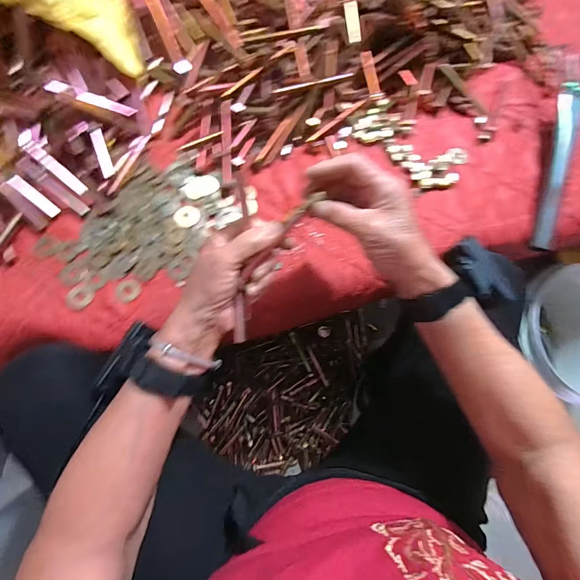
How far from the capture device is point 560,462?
0.262 m

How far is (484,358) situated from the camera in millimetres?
292

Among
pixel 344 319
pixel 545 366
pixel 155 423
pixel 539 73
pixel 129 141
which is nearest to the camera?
pixel 155 423

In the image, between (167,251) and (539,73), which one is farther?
(539,73)

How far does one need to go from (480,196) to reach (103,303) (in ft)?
1.619

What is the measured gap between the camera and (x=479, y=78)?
45.8 cm

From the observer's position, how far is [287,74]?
414 mm

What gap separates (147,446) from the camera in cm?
28.1

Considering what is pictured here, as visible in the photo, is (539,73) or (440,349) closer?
(440,349)

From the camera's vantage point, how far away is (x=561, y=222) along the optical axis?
46.4 centimetres

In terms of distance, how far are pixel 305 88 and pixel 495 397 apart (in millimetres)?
400

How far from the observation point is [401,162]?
17.78 inches

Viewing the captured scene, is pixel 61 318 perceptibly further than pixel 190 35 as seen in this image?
No

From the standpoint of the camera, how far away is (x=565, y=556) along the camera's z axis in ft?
0.716

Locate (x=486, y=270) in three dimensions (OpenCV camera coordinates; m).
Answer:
(0.178, -0.018, 0.299)

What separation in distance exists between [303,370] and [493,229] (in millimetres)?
453

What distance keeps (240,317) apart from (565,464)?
0.961 ft

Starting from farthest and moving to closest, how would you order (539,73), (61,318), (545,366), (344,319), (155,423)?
1. (344,319)
2. (545,366)
3. (539,73)
4. (61,318)
5. (155,423)

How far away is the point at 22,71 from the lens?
0.362m

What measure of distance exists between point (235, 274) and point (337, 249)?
0.174 metres

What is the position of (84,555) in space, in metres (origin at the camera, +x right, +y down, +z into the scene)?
(-0.144, 0.187, 0.233)

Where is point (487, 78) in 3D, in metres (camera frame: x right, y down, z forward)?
(0.275, -0.296, 0.462)

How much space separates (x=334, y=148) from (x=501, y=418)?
0.363 m
